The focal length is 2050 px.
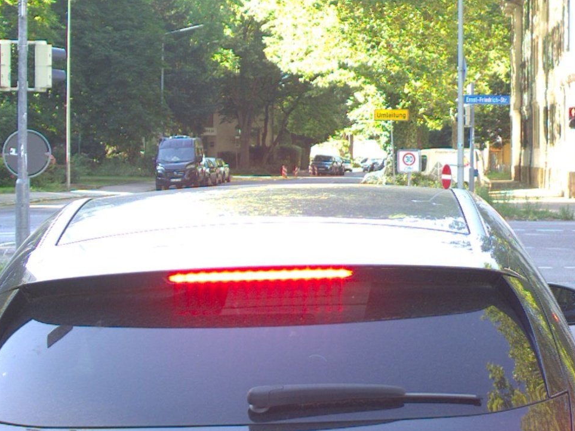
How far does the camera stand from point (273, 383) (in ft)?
12.6

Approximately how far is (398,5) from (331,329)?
5928 centimetres

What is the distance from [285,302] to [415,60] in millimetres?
58936

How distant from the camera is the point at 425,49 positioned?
64100 millimetres

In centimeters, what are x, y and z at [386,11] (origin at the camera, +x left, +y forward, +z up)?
(-305, 6300, 627)

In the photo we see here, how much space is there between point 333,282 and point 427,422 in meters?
0.38

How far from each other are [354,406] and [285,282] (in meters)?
0.33

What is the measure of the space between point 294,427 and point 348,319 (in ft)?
1.45

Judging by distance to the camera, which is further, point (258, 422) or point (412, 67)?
point (412, 67)

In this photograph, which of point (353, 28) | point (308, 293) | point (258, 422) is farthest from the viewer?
point (353, 28)

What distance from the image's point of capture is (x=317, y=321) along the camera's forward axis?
4.05 m

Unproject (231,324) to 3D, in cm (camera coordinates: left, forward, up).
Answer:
(11, 403, -21)

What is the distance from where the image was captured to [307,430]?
3766 mm

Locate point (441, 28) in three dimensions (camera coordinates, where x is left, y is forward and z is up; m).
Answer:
(-5.04, 66.93, 6.08)

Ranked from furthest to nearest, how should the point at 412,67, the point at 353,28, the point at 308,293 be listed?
the point at 353,28, the point at 412,67, the point at 308,293

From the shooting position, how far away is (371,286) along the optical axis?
13.1ft

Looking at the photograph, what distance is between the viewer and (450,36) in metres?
64.8

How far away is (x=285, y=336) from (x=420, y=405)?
368mm

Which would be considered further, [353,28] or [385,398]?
[353,28]

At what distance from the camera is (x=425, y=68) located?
62233mm

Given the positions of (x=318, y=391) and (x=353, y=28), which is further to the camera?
(x=353, y=28)

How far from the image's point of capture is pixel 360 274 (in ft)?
13.7

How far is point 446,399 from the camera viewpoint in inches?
150
